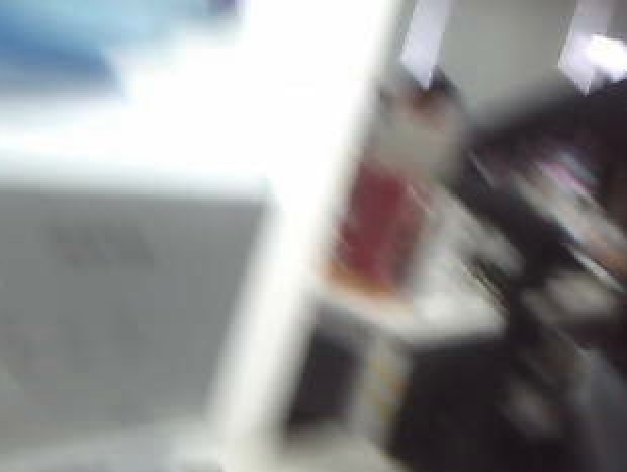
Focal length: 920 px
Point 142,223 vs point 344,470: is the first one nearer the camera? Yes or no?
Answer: yes
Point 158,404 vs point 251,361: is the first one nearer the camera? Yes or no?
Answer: yes
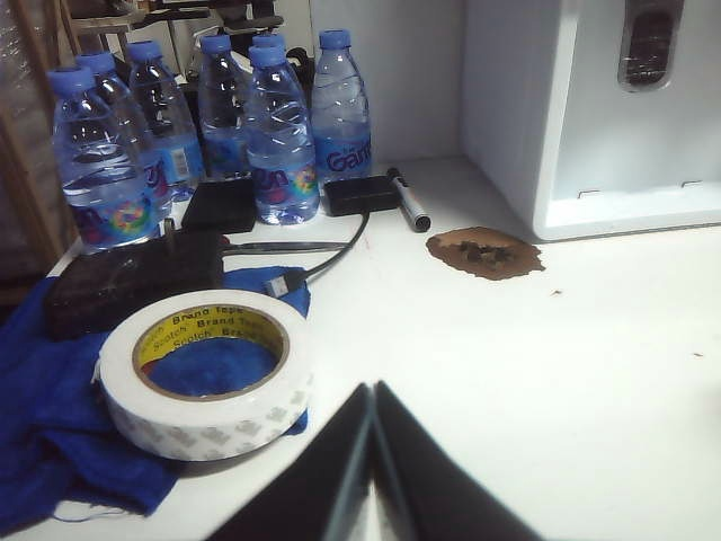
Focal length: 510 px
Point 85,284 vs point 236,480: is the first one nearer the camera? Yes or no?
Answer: no
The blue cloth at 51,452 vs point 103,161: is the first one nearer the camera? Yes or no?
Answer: yes
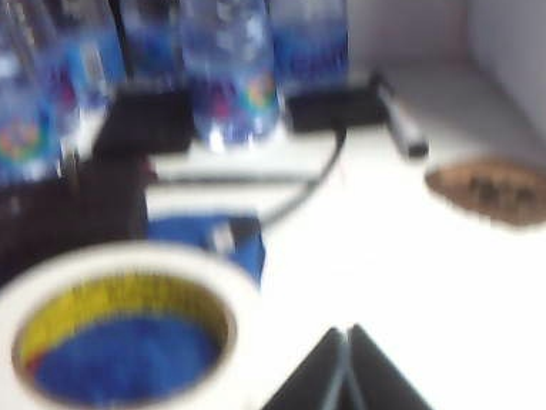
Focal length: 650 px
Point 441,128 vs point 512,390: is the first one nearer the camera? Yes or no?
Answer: no
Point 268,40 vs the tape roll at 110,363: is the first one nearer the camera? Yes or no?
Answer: no
